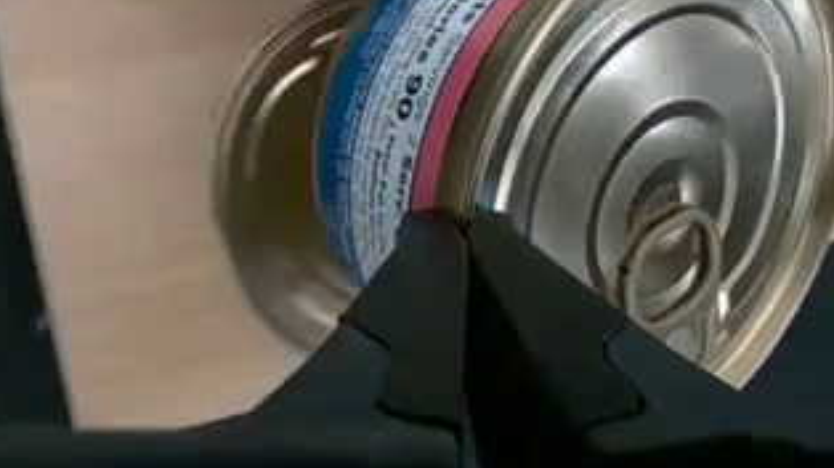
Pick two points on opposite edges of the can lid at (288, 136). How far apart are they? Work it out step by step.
Physical span ≈ 7.8 cm
Edge pixels: (278, 329), (295, 16)
Span in pixels = sqrt((295 - 278)^2 + (329 - 16)^2) = 313 px
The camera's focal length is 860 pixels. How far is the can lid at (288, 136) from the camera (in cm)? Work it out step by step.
Distance = focal length * physical span / span in pixels = 860 * 7.8 / 313 = 21.4 cm
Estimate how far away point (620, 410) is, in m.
0.060
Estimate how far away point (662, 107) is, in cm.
12.1
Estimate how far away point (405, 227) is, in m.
0.103
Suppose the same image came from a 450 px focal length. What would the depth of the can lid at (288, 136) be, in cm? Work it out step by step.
Distance = focal length * physical span / span in pixels = 450 * 7.8 / 313 = 11.2 cm
